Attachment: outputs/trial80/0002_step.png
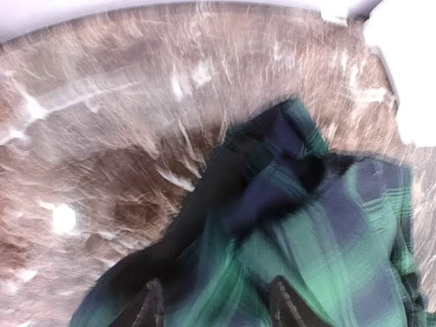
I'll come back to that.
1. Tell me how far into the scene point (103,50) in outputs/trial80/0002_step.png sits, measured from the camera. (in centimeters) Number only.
20
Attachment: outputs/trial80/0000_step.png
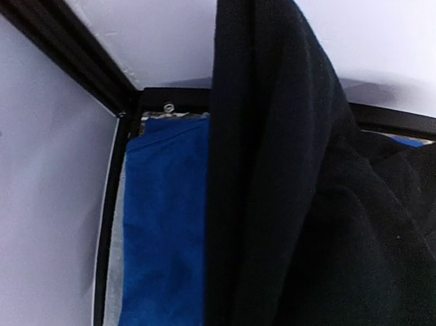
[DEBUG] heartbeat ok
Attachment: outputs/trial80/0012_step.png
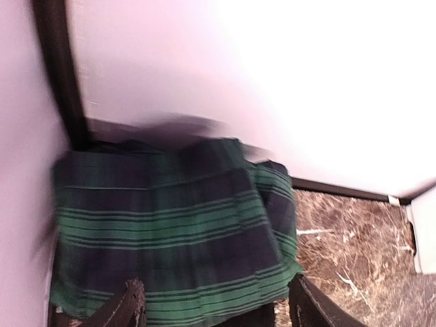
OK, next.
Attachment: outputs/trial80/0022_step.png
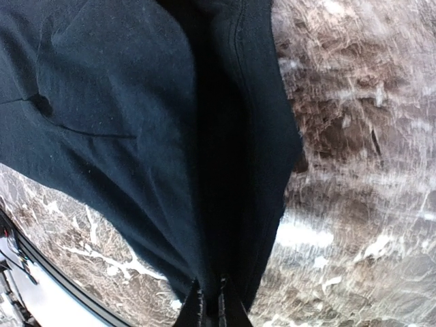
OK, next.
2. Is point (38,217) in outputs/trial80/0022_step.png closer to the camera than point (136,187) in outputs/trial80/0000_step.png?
no
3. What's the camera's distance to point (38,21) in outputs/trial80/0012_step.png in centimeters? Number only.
15
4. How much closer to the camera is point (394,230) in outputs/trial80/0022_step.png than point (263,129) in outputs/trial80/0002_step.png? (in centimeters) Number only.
12
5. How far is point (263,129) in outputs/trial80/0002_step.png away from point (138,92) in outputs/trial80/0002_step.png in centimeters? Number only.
13
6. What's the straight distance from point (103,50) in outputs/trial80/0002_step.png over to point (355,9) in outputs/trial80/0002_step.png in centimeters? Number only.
39
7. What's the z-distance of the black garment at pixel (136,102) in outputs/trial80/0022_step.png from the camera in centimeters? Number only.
15
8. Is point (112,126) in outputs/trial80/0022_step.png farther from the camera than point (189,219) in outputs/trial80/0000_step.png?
no
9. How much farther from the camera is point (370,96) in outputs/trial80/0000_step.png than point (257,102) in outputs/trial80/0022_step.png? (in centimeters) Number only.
13
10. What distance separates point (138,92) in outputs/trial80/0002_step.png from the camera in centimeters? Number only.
20
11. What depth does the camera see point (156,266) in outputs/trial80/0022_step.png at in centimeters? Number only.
19
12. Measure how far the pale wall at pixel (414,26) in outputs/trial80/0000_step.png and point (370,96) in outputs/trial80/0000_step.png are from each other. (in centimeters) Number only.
11
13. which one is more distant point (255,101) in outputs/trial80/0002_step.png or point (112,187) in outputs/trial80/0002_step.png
point (255,101) in outputs/trial80/0002_step.png
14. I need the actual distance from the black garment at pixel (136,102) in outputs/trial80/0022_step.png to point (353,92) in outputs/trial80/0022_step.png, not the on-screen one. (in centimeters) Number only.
14
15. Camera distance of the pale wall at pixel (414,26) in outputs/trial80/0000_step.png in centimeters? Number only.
14
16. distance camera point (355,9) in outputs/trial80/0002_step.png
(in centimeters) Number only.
29
